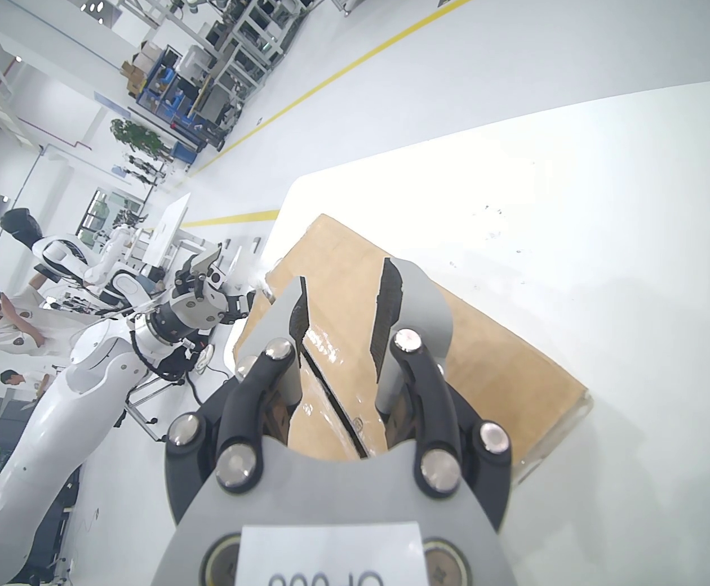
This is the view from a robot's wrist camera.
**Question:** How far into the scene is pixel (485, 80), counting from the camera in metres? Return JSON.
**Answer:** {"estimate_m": 1.23}

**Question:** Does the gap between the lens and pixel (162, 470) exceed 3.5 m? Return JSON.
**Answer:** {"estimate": false}

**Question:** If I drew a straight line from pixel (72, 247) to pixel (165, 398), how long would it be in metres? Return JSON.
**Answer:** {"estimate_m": 1.57}

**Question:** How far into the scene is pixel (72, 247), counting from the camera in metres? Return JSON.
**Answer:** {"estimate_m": 1.57}

